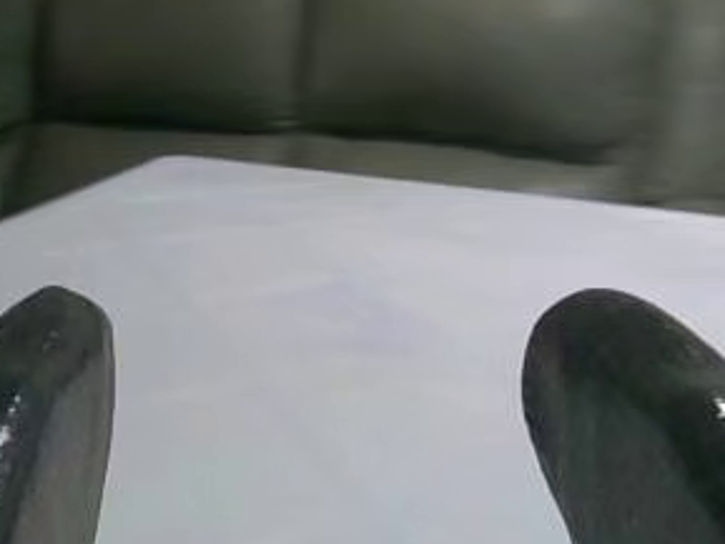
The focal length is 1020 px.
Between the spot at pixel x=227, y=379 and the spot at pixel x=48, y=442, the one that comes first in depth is the spot at pixel x=48, y=442.
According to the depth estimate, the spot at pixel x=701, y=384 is three inches from the camera.
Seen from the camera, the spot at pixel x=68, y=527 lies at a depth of three inches.
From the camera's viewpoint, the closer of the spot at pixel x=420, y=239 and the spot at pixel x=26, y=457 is the spot at pixel x=26, y=457.
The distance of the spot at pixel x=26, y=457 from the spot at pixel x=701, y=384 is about two inches.
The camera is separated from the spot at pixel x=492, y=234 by thirty-three inches.
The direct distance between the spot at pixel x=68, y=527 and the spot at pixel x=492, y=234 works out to thirty inches.
